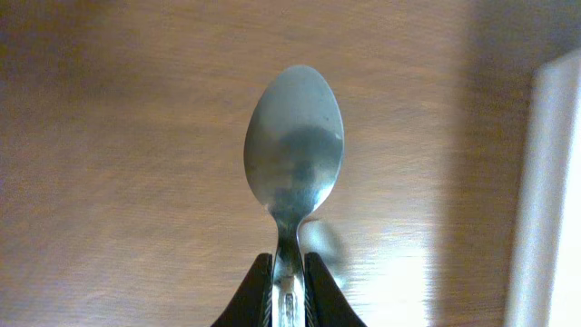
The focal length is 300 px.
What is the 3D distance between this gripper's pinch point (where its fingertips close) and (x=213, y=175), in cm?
8.7

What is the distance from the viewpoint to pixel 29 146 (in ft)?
0.481

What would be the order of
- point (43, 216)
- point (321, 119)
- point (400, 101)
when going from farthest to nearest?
point (400, 101)
point (43, 216)
point (321, 119)

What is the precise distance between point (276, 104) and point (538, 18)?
22.6 cm

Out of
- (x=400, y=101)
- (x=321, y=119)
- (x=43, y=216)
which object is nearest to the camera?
(x=321, y=119)

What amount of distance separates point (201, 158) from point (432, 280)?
17.3 centimetres

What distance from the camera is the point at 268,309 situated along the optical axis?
0.073 m

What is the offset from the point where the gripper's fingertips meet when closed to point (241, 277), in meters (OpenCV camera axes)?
(-0.028, 0.033, 0.078)

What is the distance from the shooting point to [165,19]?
0.155m

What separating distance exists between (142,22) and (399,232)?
0.639 ft

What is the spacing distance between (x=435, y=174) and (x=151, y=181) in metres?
0.175

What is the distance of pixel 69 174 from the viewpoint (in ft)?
0.496

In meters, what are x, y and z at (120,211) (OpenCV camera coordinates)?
(-0.092, 0.025, 0.157)

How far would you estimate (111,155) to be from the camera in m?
0.155

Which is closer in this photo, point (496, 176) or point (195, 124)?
point (195, 124)

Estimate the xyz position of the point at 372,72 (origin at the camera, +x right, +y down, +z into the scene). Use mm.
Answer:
(50, -57, 181)

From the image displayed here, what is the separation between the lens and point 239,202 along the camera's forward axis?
6.68 inches

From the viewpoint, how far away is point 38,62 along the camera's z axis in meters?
0.145

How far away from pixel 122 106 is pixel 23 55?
0.163ft

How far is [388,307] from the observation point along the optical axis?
0.641 feet

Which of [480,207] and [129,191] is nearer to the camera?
[129,191]

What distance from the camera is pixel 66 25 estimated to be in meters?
0.146

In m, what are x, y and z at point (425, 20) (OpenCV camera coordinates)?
(0.085, -0.092, 0.186)

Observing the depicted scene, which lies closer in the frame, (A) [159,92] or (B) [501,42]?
(A) [159,92]

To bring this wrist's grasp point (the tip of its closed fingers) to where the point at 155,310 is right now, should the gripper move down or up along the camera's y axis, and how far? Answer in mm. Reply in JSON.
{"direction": "down", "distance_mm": 49}

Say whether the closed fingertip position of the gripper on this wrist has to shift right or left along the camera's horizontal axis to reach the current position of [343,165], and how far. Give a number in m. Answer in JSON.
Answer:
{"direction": "right", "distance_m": 0.033}
